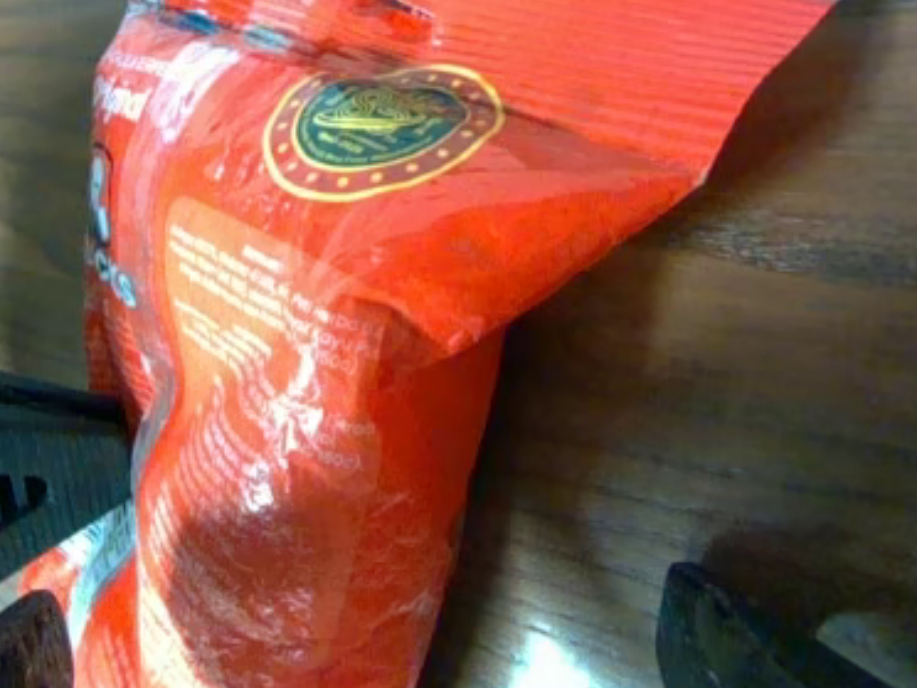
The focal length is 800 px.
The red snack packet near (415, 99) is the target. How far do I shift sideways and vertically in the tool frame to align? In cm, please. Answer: 0.8 cm to the right and 5.9 cm up
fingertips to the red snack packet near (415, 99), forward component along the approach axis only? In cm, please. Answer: 2.7 cm
